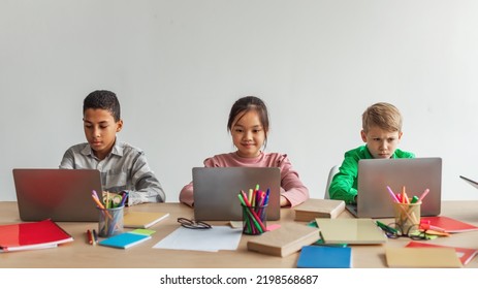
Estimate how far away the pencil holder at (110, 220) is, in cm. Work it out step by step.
Opposite edges: (110, 208), (110, 236)
Actual size across the view ≈ 7.2 cm
Size in the image = 236 − 208 = 28 px
Focal length ≈ 480 px
Distance from the camera = focal length × actual size ÷ size in the image = 480 × 7.2 ÷ 28 = 123.4 cm
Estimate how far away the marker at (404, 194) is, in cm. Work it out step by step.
Opposite edges: (403, 186), (405, 203)
Actual size across the view ≈ 4.6 cm
Size in the image = √((405 − 403)² + (203 − 186)²) = 17 px
Distance from the camera = focal length × actual size ÷ size in the image = 480 × 4.6 ÷ 17 = 129.9 cm
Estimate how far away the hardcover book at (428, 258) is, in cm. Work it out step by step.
Opposite edges: (384, 257), (459, 257)
Actual size across the view ≈ 15.7 cm
Size in the image = 459 − 384 = 75 px
Distance from the camera = focal length × actual size ÷ size in the image = 480 × 15.7 ÷ 75 = 100.5 cm
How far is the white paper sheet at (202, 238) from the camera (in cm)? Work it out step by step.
Opposite edges: (157, 242), (240, 241)
Actual size across the view ≈ 20.3 cm
Size in the image = √((240 − 157)² + (242 − 241)²) = 83 px
Distance from the camera = focal length × actual size ÷ size in the image = 480 × 20.3 ÷ 83 = 117.4 cm
